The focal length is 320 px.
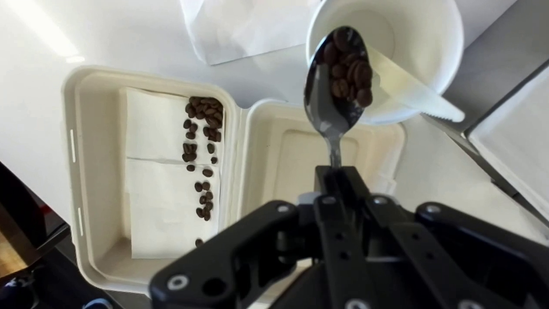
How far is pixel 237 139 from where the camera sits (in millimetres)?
294

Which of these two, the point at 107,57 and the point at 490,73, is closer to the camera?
the point at 490,73

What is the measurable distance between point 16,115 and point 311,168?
0.33 meters

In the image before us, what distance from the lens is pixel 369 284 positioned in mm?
75

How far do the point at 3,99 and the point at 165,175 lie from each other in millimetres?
198

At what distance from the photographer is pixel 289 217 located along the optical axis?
0.12 m

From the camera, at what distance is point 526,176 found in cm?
19.0

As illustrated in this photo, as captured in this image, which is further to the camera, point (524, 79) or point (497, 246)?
point (524, 79)

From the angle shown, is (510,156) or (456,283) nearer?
(456,283)

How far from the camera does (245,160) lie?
0.975 ft

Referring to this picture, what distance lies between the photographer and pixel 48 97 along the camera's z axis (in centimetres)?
34.9

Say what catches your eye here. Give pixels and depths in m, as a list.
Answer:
- cup (425,55): 0.215 m
- spoon (329,116): 0.164 m

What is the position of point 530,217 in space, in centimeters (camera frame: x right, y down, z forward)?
(26.5, 6.6, 32.7)

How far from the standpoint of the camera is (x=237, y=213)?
31.7 cm

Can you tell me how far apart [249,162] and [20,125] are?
0.898ft

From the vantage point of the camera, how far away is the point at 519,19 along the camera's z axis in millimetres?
246

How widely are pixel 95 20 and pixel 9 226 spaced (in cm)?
45.6

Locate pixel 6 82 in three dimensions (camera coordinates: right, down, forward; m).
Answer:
(-0.289, -0.078, 0.348)
